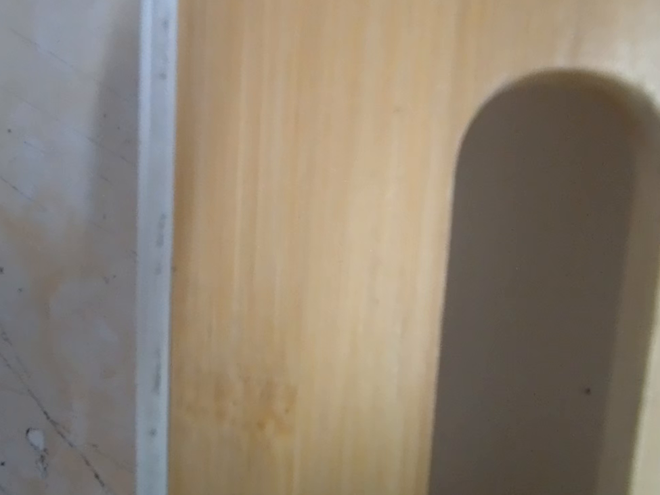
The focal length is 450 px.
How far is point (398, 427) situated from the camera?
0.07 m

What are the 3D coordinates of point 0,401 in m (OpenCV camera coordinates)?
(-0.106, 0.046, 0.133)

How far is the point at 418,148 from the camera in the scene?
65 millimetres

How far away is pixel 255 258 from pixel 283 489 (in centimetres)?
3.1

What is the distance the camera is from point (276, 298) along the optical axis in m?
0.06

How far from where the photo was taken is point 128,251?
0.13 meters

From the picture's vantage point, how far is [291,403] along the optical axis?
6.3 centimetres

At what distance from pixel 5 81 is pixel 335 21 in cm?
11.5

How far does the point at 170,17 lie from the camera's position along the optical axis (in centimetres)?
5.9

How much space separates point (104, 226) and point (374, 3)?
101 mm

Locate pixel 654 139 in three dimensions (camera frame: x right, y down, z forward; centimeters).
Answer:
(4.4, -1.4, 7.0)

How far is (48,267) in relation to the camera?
130 mm

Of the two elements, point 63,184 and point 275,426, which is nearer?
point 275,426

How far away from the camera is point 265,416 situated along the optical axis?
0.206 ft

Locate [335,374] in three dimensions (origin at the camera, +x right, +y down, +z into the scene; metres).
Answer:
(0.000, 0.017, 0.064)

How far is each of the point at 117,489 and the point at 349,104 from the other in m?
0.14

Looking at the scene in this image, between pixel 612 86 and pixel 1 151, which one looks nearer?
pixel 612 86

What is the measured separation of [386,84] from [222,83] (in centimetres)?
2.2

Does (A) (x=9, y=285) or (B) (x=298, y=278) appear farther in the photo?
(A) (x=9, y=285)

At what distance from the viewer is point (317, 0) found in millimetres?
62

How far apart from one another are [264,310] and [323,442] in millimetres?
20
